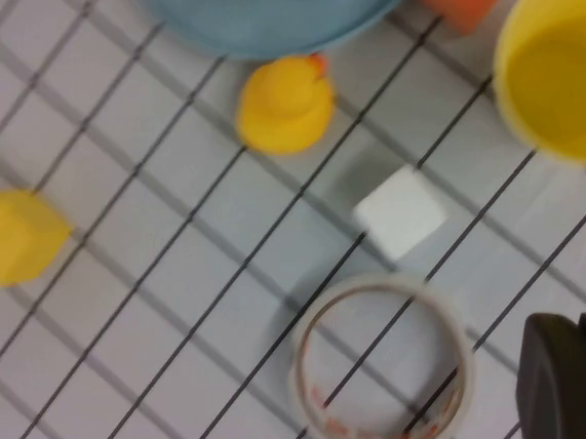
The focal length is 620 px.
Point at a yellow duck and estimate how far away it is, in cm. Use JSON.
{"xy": [285, 105], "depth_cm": 30.6}
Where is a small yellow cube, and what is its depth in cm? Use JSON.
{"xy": [27, 238], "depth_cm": 32.3}
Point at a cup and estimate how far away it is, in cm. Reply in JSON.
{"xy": [579, 58], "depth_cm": 31.1}
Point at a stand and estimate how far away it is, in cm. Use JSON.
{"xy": [257, 1], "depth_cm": 34.0}
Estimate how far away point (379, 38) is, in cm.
33.2
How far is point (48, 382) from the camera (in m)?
0.358
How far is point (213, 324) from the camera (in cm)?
34.2
